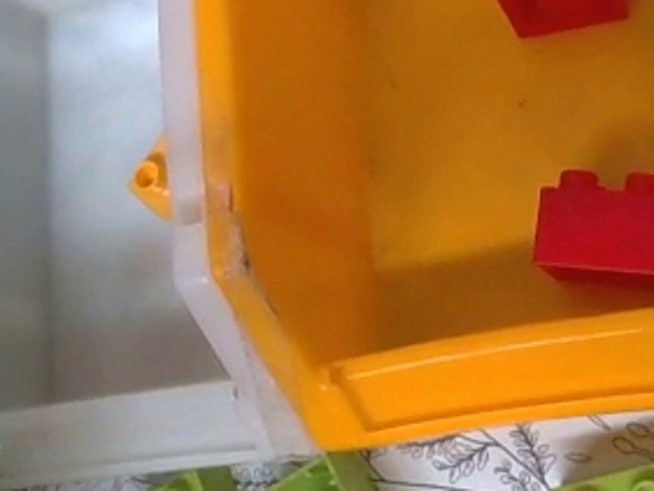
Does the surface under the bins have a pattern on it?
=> Yes, leafy line drawings.
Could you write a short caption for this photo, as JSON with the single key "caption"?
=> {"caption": "Red toy bricks in an orange bin beside a pale bin"}
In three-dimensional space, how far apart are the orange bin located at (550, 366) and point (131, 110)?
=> roughly 7.1 inches
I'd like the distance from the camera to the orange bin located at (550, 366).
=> The depth is 8.1 inches.
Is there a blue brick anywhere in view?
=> No, there is no blue brick in view.
